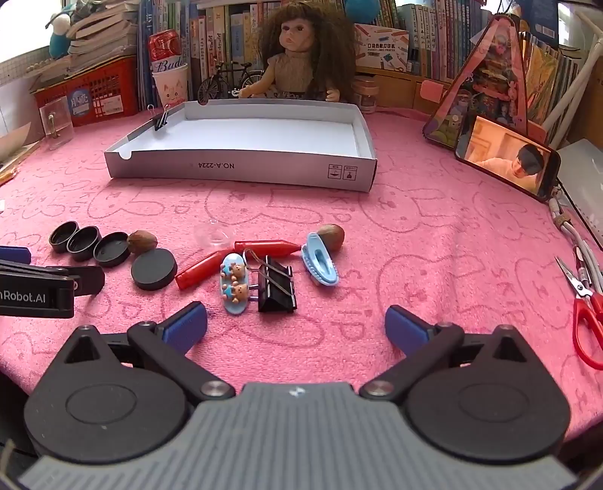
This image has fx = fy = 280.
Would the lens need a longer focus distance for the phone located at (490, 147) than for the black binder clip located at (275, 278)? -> yes
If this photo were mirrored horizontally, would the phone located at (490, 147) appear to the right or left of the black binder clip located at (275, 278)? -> left
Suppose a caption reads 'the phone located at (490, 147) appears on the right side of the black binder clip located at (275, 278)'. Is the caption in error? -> no
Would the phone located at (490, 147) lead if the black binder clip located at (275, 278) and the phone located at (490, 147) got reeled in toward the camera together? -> no
